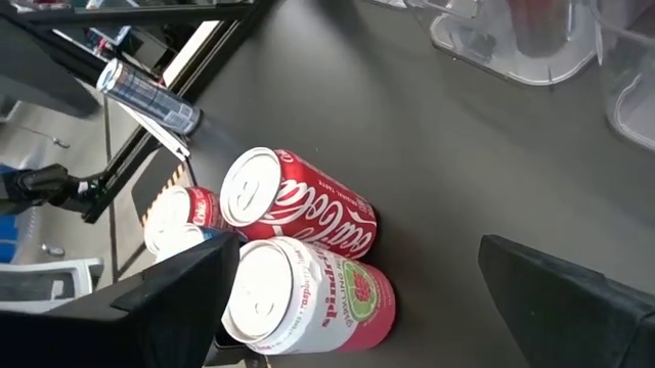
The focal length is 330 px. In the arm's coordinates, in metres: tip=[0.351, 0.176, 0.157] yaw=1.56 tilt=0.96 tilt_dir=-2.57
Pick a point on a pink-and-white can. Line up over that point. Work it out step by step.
Pink-and-white can: at (312, 303)
Going straight down, the gripper lands at: (487, 284)
Offset right in the image: about -0.062 m
Offset up in the image: about -0.015 m
Image right, in the arm's axes = (cos(yaw), sin(yaw)) = (cos(1.56), sin(1.56)) = (0.011, 1.000)
Image up, in the arm's axes = (-sin(yaw), cos(yaw)) = (-1.000, 0.011)
Move = offset right * image right + offset up * image up = -0.062 * (0.011, 1.000) + (-0.015) * (-1.000, 0.011) = (0.014, -0.062) m
Target = tip + move = (0.351, 0.176) + (0.014, -0.062) = (0.365, 0.114) m
Length of the move = sqrt(0.014^2 + (-0.062)^2) = 0.064 m
Lined up to begin with (within 0.02 m)? 0.064 >= 0.02, so no
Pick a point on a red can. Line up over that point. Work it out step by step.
Red can: at (282, 199)
Going straight down, the gripper lands at: (487, 284)
Offset right in the image: about -0.080 m
Offset up in the image: about 0.044 m
Image right, in the arm's axes = (cos(yaw), sin(yaw)) = (cos(1.56), sin(1.56)) = (0.011, 1.000)
Image up, in the arm's axes = (-sin(yaw), cos(yaw)) = (-1.000, 0.011)
Move = offset right * image right + offset up * image up = -0.080 * (0.011, 1.000) + 0.044 * (-1.000, 0.011) = (-0.045, -0.080) m
Target = tip + move = (0.351, 0.176) + (-0.045, -0.080) = (0.306, 0.096) m
Length of the move = sqrt((-0.045)^2 + (-0.080)^2) = 0.092 m
Lined up to begin with (within 0.02 m)? 0.092 >= 0.02, so no
